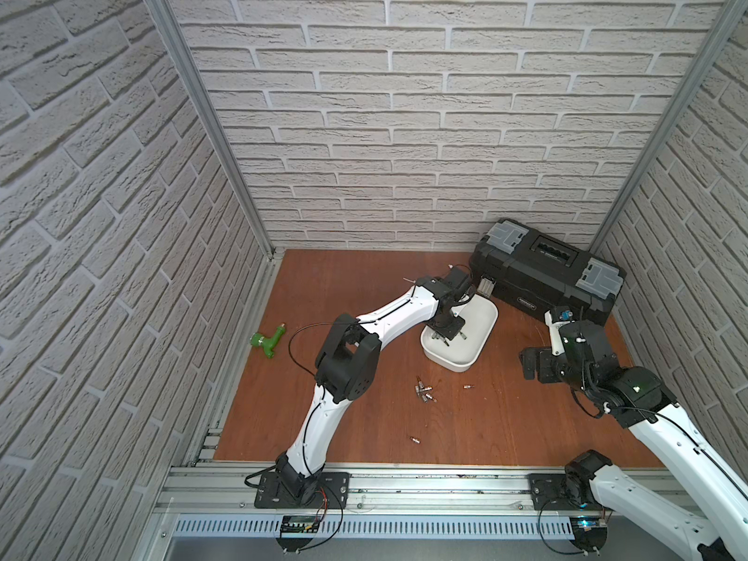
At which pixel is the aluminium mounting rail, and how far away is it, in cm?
(373, 490), 76.6 cm
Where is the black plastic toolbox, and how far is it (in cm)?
(586, 288), 90.1 cm
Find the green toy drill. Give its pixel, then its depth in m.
(268, 343), 0.973 m
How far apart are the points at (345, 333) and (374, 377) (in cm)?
10.3
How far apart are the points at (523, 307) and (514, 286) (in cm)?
8.5
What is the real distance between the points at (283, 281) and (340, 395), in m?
0.697
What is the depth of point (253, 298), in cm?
114.8
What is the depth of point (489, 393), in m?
0.904
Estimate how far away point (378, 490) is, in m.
0.767
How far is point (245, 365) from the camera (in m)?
0.949
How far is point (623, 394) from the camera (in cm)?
48.2
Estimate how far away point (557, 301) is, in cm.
92.5
